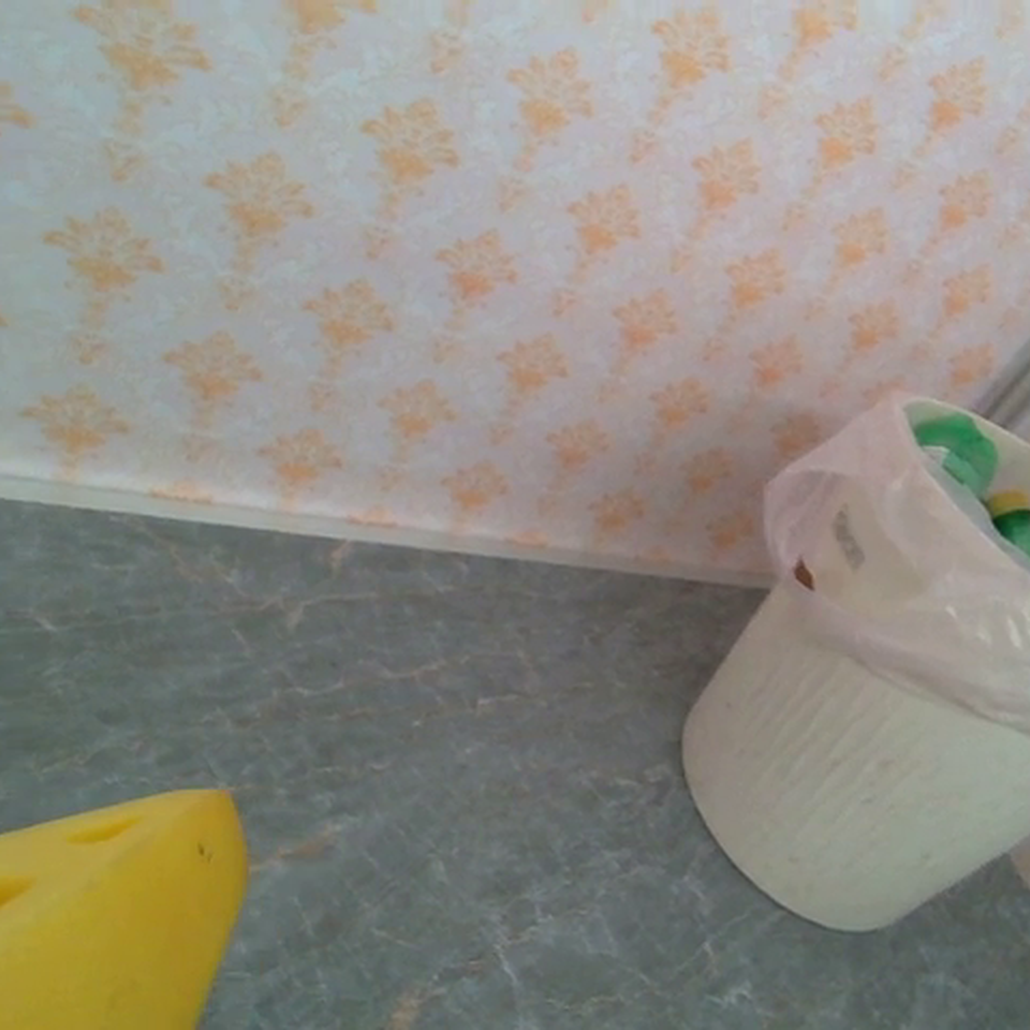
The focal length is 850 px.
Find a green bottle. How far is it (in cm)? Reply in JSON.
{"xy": [947, 438], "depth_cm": 57.8}
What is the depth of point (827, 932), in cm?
58.0
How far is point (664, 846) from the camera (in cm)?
56.9
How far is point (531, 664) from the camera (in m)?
0.639
